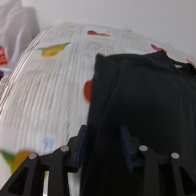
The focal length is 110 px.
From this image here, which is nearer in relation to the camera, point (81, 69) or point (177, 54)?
point (81, 69)

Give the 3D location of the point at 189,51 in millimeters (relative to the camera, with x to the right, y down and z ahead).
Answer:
(527, -277, 419)

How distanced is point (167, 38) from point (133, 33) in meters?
0.187

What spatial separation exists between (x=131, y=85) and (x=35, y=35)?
0.452m

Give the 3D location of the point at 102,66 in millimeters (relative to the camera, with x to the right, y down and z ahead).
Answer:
(8, -60, 198)

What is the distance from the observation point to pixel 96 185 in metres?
0.097

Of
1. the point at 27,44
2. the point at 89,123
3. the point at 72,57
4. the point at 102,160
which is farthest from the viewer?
the point at 27,44

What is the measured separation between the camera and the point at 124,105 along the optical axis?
0.153 meters

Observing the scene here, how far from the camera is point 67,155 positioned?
71mm

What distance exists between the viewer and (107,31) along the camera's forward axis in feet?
1.090

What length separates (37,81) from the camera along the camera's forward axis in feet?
0.556

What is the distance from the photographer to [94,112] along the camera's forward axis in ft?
0.491

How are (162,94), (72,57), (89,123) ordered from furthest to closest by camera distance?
(72,57)
(162,94)
(89,123)

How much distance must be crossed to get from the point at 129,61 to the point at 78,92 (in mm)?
122

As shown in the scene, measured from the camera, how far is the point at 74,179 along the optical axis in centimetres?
9.9

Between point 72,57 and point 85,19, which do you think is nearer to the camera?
point 72,57

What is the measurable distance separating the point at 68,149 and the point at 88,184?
0.209 feet

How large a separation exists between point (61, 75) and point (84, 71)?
4.4cm

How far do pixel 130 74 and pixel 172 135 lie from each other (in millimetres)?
128

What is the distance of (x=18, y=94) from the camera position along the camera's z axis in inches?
5.88

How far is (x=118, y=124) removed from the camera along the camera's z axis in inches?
5.38

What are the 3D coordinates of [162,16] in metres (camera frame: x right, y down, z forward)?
(0.264, -0.349, 0.304)

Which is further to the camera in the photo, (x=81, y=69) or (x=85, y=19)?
(x=85, y=19)
